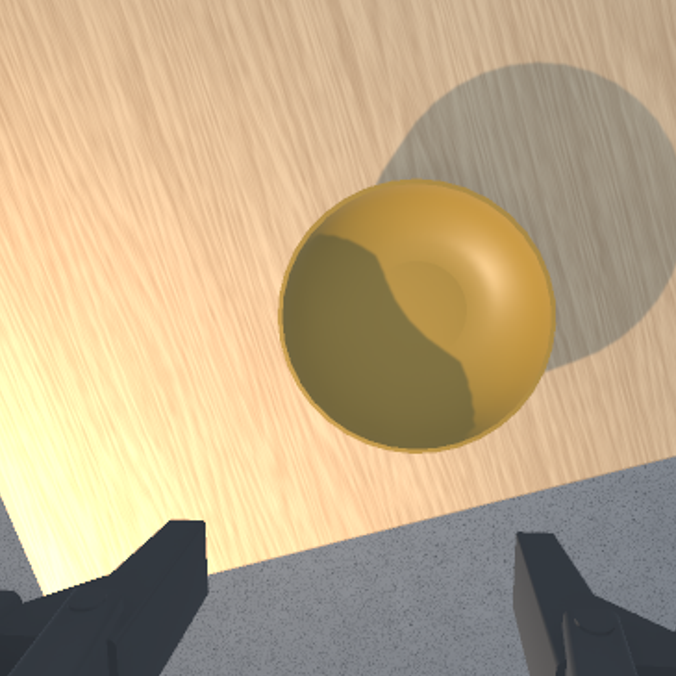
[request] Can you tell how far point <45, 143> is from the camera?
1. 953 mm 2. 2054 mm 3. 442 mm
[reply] 3
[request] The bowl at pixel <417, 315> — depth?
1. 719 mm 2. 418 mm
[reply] 2
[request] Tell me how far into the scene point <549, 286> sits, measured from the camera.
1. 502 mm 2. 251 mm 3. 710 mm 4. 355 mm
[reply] 4
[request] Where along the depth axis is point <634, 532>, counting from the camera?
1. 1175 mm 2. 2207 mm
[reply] 1
